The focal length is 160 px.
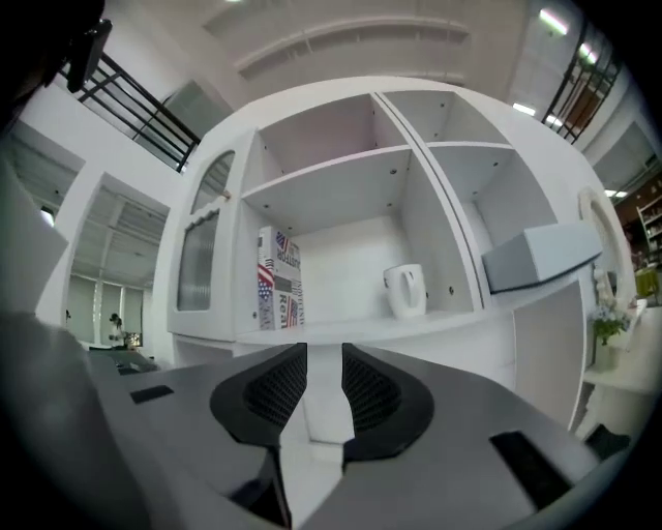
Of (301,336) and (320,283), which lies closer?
(301,336)

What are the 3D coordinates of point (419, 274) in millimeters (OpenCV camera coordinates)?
(159, 18, 257)

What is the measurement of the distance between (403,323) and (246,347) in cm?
29.1

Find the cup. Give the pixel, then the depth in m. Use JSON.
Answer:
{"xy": [405, 290], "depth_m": 0.258}

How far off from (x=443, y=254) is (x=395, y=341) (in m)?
0.28

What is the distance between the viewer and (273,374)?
0.212ft

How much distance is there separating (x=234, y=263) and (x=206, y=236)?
14.5 centimetres

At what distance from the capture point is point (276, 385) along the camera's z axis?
6.6 centimetres

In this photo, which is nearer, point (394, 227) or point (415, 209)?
point (415, 209)

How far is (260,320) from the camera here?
1.047 ft

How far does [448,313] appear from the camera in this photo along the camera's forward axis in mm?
214

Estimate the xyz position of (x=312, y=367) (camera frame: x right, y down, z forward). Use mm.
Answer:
(-54, 322, 436)

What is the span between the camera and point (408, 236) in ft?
1.42

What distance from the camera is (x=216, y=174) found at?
1.338ft

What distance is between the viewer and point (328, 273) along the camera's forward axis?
490 millimetres

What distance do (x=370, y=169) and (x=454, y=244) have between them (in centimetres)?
22.6

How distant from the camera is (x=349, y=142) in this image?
0.52m

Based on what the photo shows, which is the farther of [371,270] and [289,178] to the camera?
[371,270]
